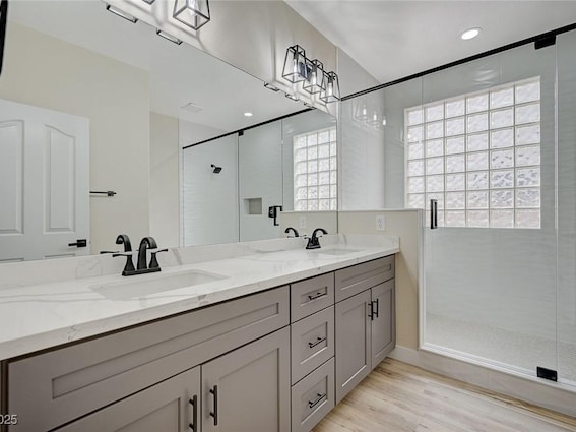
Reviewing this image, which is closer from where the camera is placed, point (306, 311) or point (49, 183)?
point (49, 183)

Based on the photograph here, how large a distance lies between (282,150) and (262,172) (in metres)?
0.28

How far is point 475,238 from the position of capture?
2.67 metres

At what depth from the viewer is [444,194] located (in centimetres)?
277

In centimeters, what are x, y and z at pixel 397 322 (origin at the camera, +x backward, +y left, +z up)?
(-237, -86, -84)

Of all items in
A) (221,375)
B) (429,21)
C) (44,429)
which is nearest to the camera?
(44,429)

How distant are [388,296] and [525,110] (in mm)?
1883

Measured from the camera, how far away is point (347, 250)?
2.38 m

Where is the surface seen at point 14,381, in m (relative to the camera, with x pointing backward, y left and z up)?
(-0.62, 0.57, -0.34)

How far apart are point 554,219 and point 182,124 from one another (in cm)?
278

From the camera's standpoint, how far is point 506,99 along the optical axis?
2525 mm

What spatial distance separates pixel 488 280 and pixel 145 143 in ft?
9.39

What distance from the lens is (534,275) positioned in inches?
96.4

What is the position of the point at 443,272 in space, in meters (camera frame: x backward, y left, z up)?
(-2.59, -1.33, -0.49)

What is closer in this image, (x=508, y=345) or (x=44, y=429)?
(x=44, y=429)

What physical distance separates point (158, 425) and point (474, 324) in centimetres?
271

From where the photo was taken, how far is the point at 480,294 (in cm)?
266

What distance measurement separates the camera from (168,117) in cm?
148

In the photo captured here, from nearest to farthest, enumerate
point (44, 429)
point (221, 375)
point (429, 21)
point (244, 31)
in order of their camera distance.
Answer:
point (44, 429) < point (221, 375) < point (244, 31) < point (429, 21)

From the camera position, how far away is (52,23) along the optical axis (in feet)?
3.62

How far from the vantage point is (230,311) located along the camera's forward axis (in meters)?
1.05

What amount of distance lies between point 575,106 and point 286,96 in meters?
2.18
